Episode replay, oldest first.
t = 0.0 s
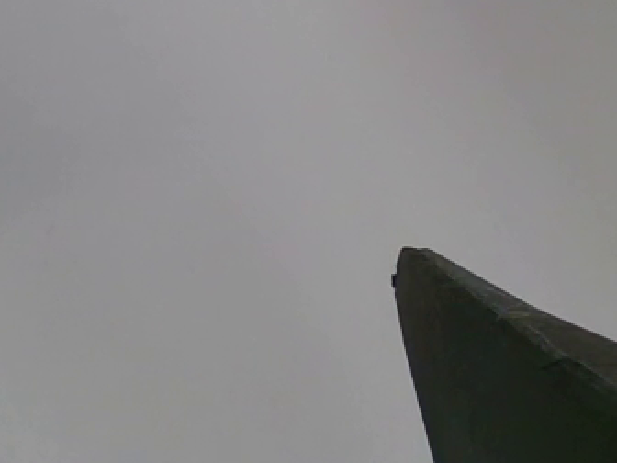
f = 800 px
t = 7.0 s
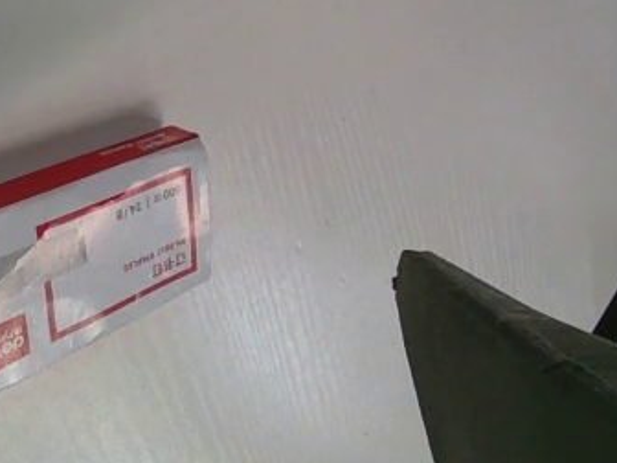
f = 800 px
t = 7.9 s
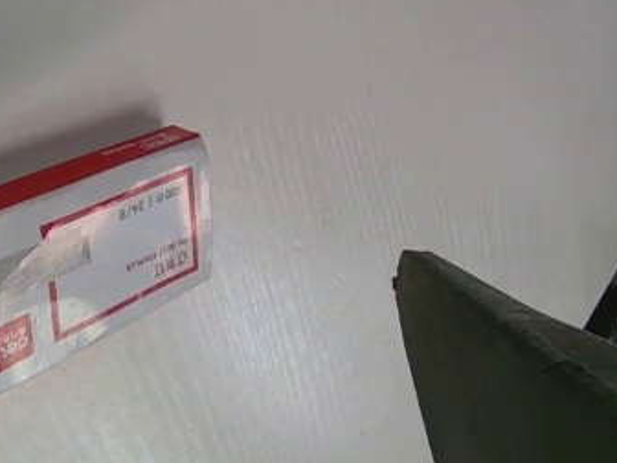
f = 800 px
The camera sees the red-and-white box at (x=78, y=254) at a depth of 16.1 cm.
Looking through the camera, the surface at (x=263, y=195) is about 22.8 cm away.
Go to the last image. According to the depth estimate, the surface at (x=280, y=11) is 21.6 cm from the camera.
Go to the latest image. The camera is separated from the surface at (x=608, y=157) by 48.9 cm.
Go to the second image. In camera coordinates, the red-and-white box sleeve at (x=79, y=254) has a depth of 15.9 cm.
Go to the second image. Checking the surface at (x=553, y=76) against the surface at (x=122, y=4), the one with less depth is the surface at (x=122, y=4).
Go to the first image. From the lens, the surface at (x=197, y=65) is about 35.0 cm away.
